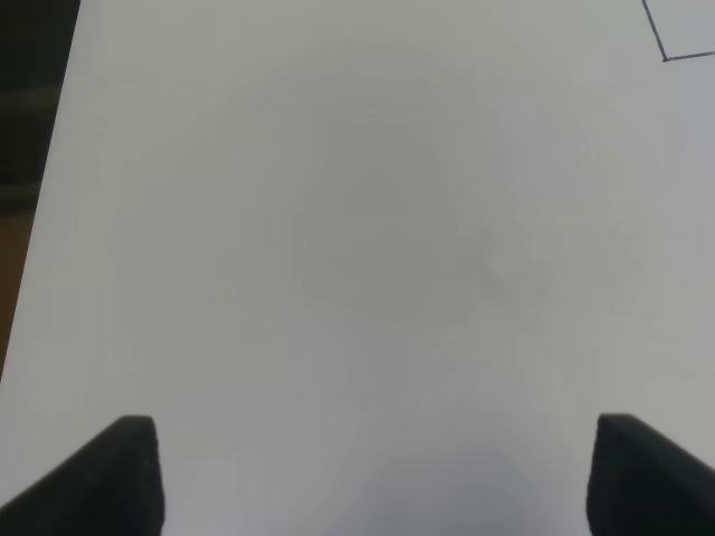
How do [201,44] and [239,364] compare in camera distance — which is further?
[201,44]

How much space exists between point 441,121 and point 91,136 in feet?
0.890

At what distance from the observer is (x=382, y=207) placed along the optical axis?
46.9 centimetres

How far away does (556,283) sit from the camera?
0.427 metres

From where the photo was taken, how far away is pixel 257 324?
443 millimetres

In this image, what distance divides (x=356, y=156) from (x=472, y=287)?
13.1 cm

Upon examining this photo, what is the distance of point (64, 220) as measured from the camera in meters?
0.501

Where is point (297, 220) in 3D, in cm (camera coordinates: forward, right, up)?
(47.4, -4.1, 3.0)

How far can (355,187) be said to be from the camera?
0.479 meters

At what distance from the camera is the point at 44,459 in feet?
1.379

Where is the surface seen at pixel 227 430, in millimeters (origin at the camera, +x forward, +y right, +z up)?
(413, -78, -101)

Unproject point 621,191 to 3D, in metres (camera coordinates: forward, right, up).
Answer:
(0.448, 0.174, 0.048)

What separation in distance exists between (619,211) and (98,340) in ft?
1.151

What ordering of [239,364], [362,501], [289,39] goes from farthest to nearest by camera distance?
[289,39] → [239,364] → [362,501]

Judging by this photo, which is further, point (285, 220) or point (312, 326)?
point (285, 220)

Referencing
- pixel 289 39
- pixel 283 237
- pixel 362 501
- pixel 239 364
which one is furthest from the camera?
pixel 289 39

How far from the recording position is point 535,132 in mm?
478

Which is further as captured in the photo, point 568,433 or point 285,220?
point 285,220

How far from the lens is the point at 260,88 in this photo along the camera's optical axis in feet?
1.742

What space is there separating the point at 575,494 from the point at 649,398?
70 mm

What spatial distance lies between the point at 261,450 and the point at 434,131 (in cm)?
25.0

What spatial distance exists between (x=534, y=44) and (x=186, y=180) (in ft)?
0.914

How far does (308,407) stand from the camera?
1.356 ft
